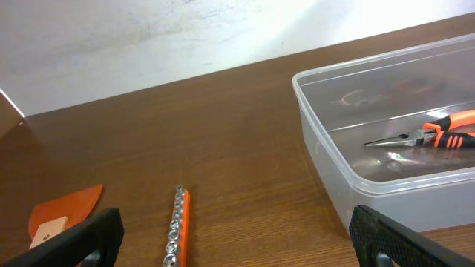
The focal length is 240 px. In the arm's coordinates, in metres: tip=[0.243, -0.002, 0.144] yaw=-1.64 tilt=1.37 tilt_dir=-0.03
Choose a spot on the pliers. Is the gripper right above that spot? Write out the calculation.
Pliers: at (435, 133)
Spot straight below the gripper: below the picture
Offset right in the picture ~ 0.218 m
Offset up in the picture ~ 0.178 m
Picture right, in the arm's axes = (cos(yaw), sin(yaw)) = (cos(-1.64), sin(-1.64)) = (-0.069, -0.998)
Picture up, in the arm's axes = (-sin(yaw), cos(yaw)) = (0.998, -0.069)
Move = offset right * picture right + offset up * picture up = 0.218 * (-0.069, -0.998) + 0.178 * (0.998, -0.069) = (0.163, -0.230) m
Target = tip + move = (0.243, -0.002) + (0.163, -0.230) = (0.406, -0.232) m
Distance to move = sqrt(0.163**2 + (-0.230)**2) = 0.282 m
Lined up (within 0.02 m)? 0.282 >= 0.02, so no
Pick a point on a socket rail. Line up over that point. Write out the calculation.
Socket rail: at (178, 227)
Spot straight below the gripper: below the picture
Offset right in the picture ~ -0.097 m
Offset up in the picture ~ 0.094 m
Picture right, in the arm's axes = (cos(yaw), sin(yaw)) = (cos(-1.64), sin(-1.64)) = (-0.069, -0.998)
Picture up, in the arm's axes = (-sin(yaw), cos(yaw)) = (0.998, -0.069)
Move = offset right * picture right + offset up * picture up = -0.097 * (-0.069, -0.998) + 0.094 * (0.998, -0.069) = (0.101, 0.090) m
Target = tip + move = (0.243, -0.002) + (0.101, 0.090) = (0.344, 0.088) m
Distance to move = sqrt(0.101**2 + 0.090**2) = 0.135 m
Lined up before the move (within 0.02 m)? 0.135 >= 0.02, so no
